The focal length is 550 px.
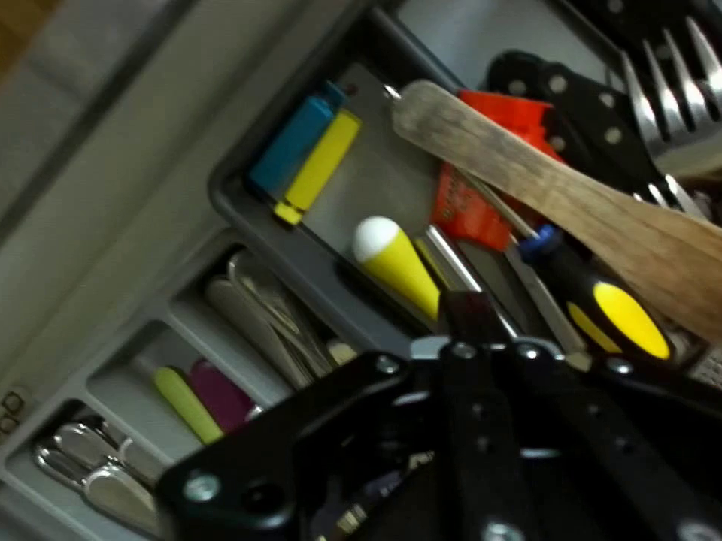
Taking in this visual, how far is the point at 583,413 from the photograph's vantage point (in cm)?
9.8

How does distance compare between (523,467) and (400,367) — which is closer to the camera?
(523,467)

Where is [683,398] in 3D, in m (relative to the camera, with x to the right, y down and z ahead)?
(0.064, 0.025, 0.109)

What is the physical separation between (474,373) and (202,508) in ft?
0.198

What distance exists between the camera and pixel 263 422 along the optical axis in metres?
0.101

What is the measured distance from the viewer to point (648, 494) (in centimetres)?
7.6

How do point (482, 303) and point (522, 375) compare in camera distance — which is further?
point (482, 303)

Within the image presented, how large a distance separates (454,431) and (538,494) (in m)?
0.016

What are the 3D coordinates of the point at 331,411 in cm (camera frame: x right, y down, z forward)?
(-0.6, 2.7, 10.5)

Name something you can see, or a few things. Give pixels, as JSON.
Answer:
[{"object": "wooden spatula", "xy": [583, 207]}]

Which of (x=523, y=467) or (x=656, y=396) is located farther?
(x=656, y=396)

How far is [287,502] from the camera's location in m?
0.087

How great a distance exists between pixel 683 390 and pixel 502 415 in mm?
43

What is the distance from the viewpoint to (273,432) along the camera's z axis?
0.323ft

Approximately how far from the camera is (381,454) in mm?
124

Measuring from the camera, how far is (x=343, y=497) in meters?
0.113

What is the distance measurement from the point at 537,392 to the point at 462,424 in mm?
23

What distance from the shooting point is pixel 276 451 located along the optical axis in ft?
0.307
